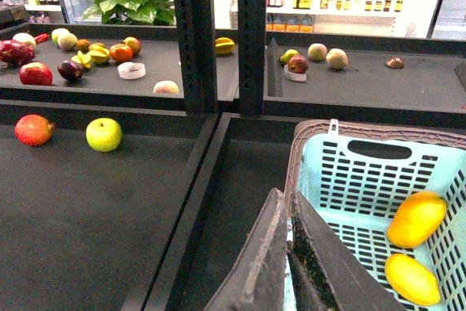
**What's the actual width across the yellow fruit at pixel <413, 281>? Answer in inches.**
2.2 inches

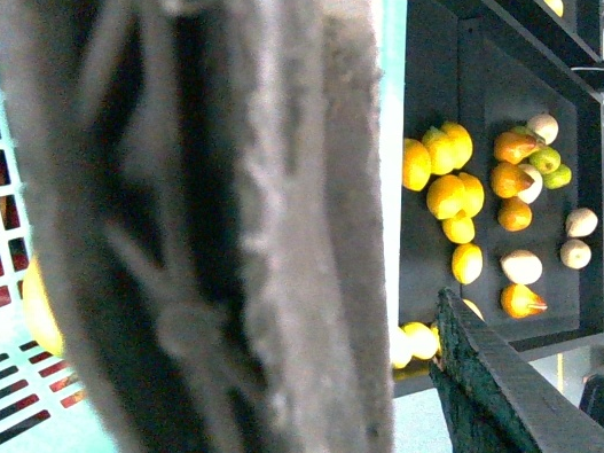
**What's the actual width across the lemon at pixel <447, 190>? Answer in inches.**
3.0 inches

